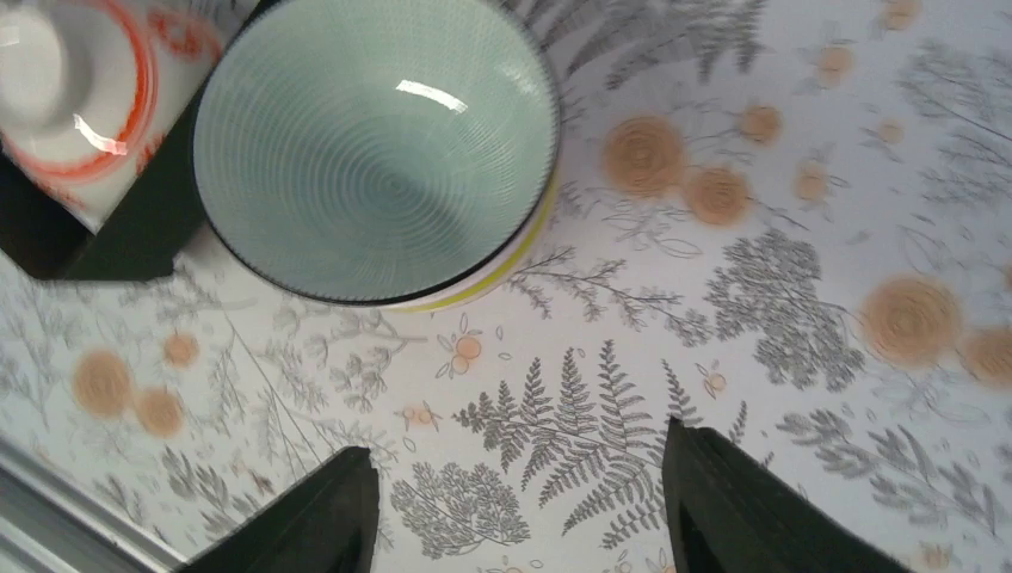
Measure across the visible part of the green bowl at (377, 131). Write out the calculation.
Actual span ≈ 11.0 cm
Edge pixels: (193, 152), (556, 152)
Span in the image = 556 − 193 = 363 px
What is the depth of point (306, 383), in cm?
28.0
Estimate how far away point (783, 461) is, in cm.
24.7
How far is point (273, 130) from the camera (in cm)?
17.9
